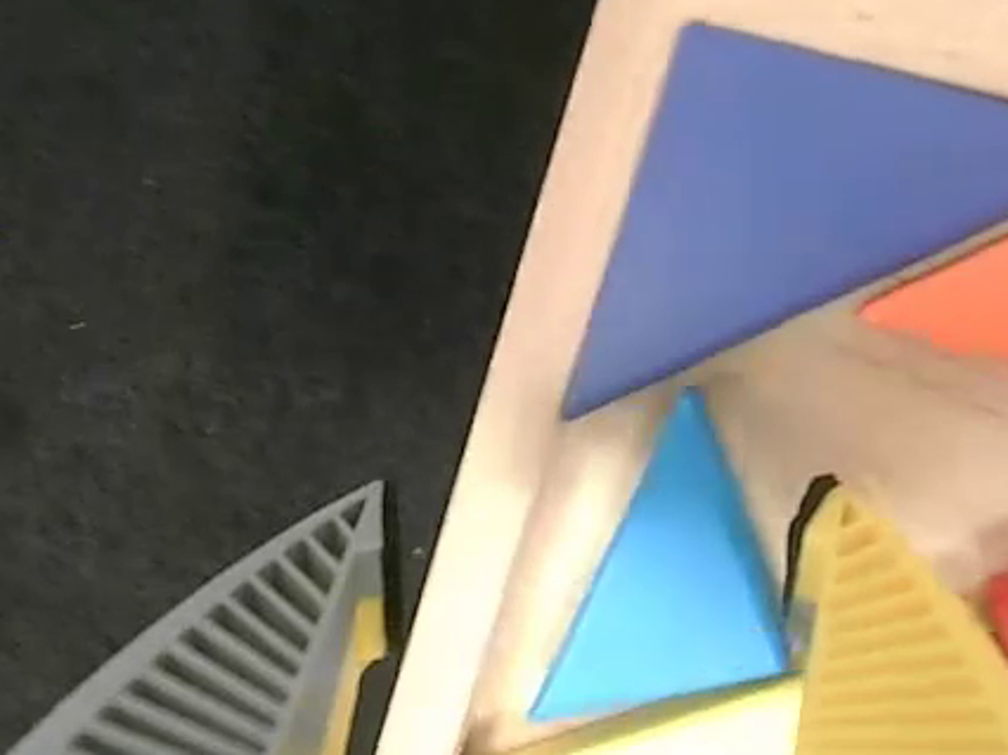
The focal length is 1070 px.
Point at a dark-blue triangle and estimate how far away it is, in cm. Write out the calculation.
Position in the image: (786, 190)
Edges: (746, 35), (860, 284)
Span in the image = √((860 - 746)² + (284 - 35)²) = 274 px
Real span ≈ 3.0 cm
Depth = focal length × real span / span in the image = 1070 × 3.0 / 274 = 11.7 cm
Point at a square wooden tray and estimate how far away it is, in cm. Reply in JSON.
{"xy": [554, 297], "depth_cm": 13.0}
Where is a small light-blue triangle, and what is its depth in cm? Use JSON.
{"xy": [668, 583], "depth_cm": 12.7}
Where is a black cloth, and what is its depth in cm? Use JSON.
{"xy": [8, 155], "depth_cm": 16.0}
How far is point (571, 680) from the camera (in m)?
0.134
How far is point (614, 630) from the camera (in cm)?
13.1
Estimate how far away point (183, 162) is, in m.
0.149
